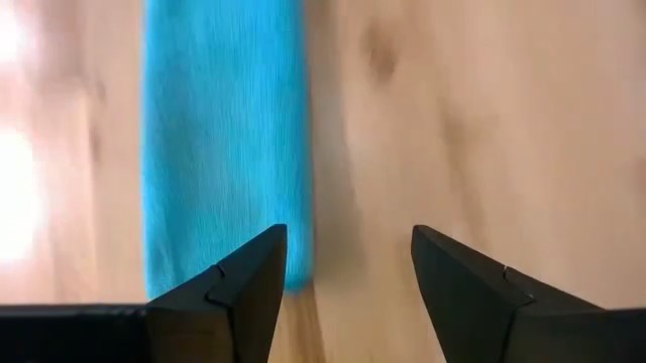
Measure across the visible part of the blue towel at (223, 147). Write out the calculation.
Physical size ≈ 10.1 cm
Edges: (143, 148), (309, 146)
Size in the image = √((309 - 143)² + (148 - 146)²) = 166 px
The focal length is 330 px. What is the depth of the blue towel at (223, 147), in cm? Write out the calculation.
Distance = focal length × physical size / size in the image = 330 × 10.1 / 166 = 20.1 cm
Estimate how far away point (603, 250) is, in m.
0.174
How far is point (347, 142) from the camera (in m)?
0.195
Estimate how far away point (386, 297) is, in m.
0.182
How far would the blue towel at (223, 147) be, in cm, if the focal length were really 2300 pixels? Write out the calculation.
Distance = focal length × physical size / size in the image = 2300 × 10.1 / 166 = 139.9 cm
